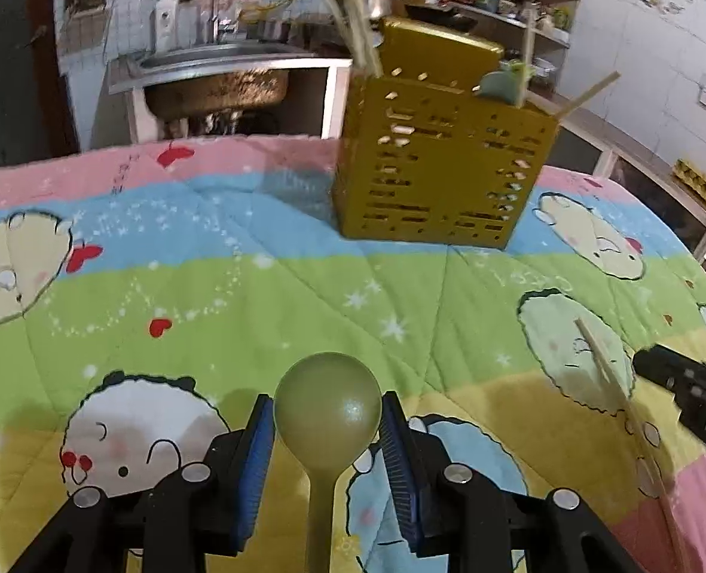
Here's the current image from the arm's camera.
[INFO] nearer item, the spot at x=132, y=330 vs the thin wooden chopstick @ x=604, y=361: the spot at x=132, y=330
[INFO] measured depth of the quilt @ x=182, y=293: 213 millimeters
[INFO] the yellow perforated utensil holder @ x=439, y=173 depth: 252 millimeters
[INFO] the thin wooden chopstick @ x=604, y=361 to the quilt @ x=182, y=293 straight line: 300 millimeters
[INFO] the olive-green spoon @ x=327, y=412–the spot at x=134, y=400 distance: 114 millimeters
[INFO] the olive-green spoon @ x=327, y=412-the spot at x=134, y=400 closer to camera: the olive-green spoon @ x=327, y=412
